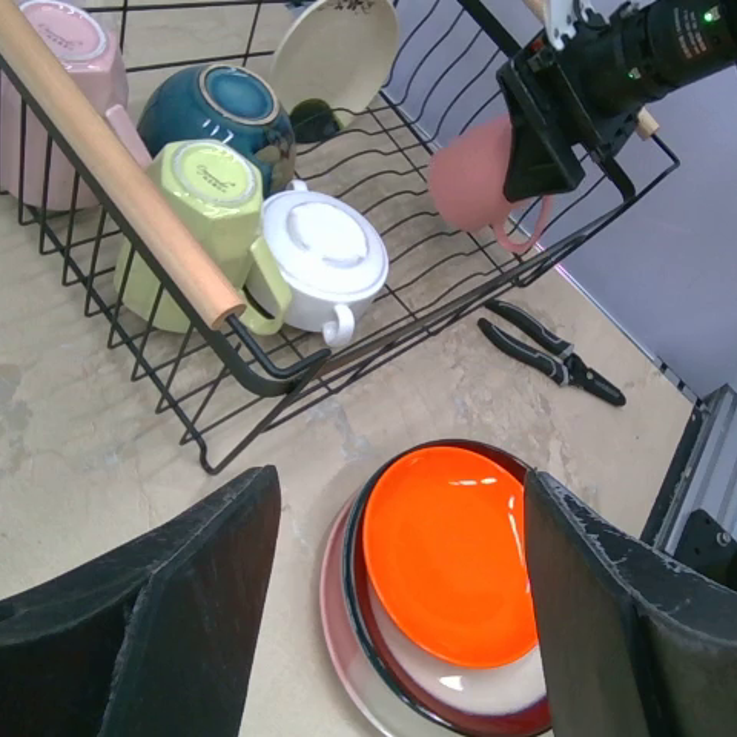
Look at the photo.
Question: To correct an aim that landed on the yellow-green mug at (x=204, y=177) when the salmon mug at (x=470, y=165) was the target, which way in the image should it move, right or left? Return JSON.
Answer: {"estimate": "right"}

Question: Suppose you trimmed away the left half of the picture. Would most of the yellow-green mug at (x=204, y=177) remain? Return JSON.
Answer: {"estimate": "no"}

